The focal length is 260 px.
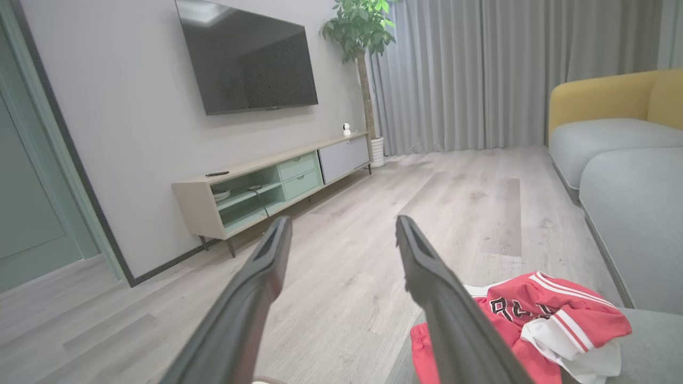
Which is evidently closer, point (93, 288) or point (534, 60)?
point (93, 288)

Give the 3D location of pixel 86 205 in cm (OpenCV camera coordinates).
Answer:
(-138.3, 0.9, 135.4)

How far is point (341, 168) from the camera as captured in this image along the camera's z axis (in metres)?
2.550

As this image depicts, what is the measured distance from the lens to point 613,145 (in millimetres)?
1220

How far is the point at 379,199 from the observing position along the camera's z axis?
2.197m

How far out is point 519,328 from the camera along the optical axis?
33.2cm

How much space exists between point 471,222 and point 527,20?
2.720 m

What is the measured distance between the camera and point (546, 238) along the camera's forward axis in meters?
1.221

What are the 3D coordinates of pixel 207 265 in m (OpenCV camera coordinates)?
(-0.835, 0.382, 1.603)

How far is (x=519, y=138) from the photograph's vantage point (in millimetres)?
3140

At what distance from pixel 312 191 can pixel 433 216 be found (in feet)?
3.318

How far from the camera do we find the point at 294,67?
2.349 metres

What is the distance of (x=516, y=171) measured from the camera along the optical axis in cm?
222.9

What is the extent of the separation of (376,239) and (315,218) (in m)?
0.677

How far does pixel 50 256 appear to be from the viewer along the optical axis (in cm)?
202.7

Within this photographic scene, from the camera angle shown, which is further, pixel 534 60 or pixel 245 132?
pixel 534 60

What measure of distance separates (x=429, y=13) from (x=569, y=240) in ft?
10.549

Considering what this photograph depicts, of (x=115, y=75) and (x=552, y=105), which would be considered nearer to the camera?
(x=115, y=75)

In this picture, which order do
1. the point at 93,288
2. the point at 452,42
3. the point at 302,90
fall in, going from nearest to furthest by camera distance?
the point at 93,288, the point at 302,90, the point at 452,42

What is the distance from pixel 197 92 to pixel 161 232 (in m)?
0.956

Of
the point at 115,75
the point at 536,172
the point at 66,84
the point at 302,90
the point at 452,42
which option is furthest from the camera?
the point at 452,42

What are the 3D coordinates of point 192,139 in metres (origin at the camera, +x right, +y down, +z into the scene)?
(-1.003, -0.433, 1.728)

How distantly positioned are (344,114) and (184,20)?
1944mm
